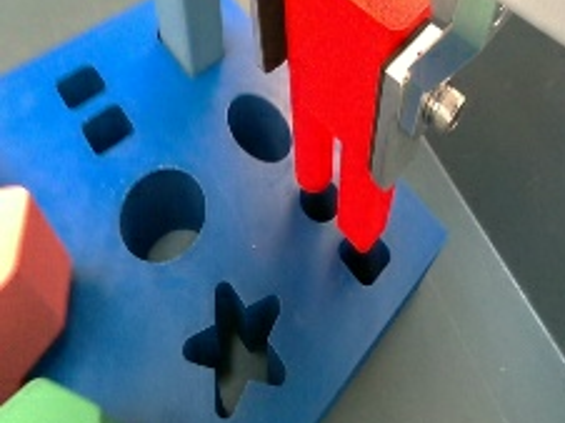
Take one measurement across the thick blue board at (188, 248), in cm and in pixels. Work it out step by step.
Actual size ≈ 23.0 cm
Edge pixels: (20, 69), (334, 402)
Size in pixels = sqrt((334 - 20)^2 + (402 - 69)^2) = 458 px
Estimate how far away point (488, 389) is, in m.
0.227
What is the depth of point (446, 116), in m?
0.107
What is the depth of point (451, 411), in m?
0.220
